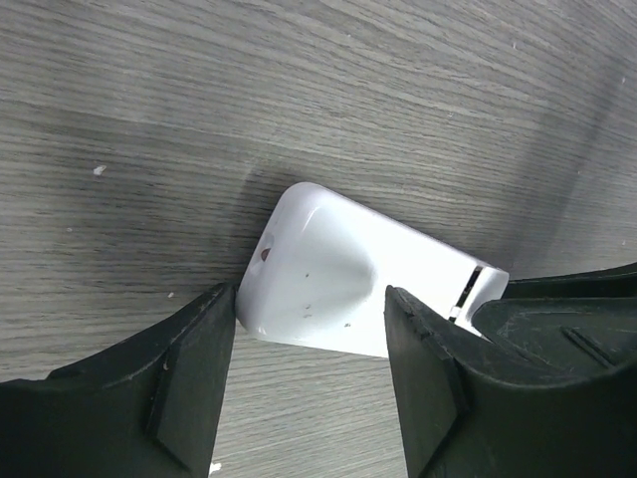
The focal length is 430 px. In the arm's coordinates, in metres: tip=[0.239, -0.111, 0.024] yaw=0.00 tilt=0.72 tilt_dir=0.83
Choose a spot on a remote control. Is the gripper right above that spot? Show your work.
Remote control: pixel (340, 269)
Where the gripper would land: (306, 292)
Offset right in the picture ~ 0.012 m
Offset up in the picture ~ 0.008 m
Picture right, in the arm's axes = (cos(yaw), sin(yaw)) = (cos(0.00), sin(0.00)) = (1.000, 0.000)
Picture up, in the arm's axes = (-sin(yaw), cos(yaw)) = (0.000, 1.000)
Move = offset right * picture right + offset up * picture up = 0.012 * (1.000, 0.000) + 0.008 * (0.000, 1.000) = (0.012, 0.008) m
Goal = tip + move = (0.239, -0.111) + (0.012, 0.008) = (0.251, -0.103) m
Length of the move = sqrt(0.012**2 + 0.008**2) = 0.014 m
Lined up (within 0.02 m)? 0.014 < 0.02, so yes
